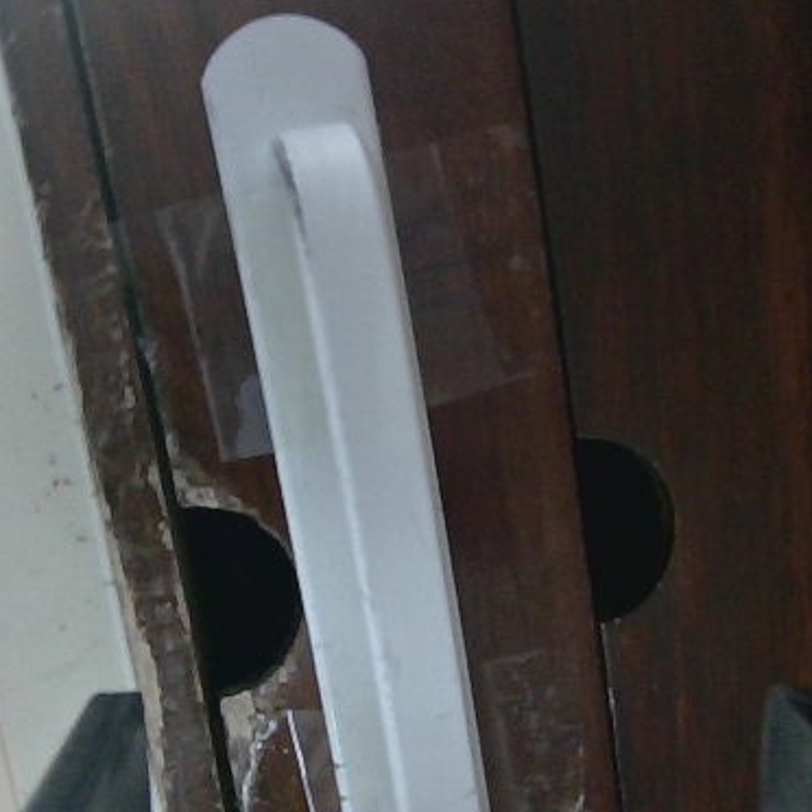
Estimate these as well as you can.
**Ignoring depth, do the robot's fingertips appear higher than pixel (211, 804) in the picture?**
yes

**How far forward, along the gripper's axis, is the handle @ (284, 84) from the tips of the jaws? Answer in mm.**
40

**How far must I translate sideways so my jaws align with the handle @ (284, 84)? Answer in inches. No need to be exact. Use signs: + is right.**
-1

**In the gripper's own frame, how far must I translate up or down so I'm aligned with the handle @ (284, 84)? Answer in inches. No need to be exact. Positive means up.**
4

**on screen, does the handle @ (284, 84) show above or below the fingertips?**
above

